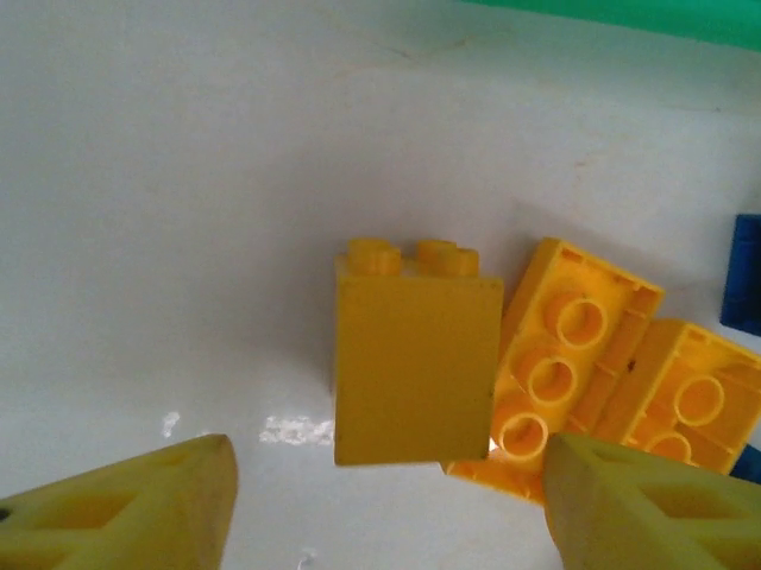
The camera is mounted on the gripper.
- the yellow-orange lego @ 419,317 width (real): 3.1cm.
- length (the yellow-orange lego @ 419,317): 4.9cm.
